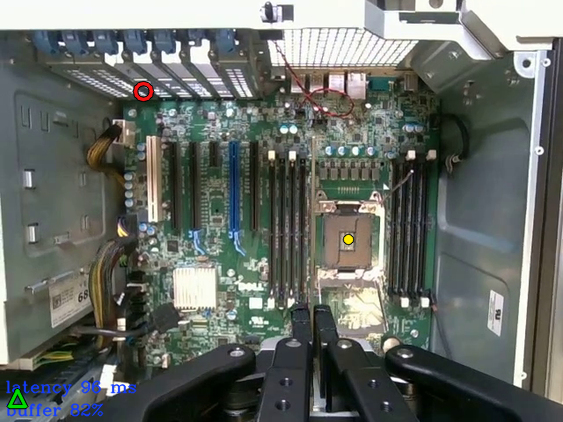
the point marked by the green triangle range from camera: 28.1 centimetres
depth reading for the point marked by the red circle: 32.2 centimetres
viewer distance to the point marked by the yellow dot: 35.7 centimetres
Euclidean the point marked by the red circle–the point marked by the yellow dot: 24.5 centimetres
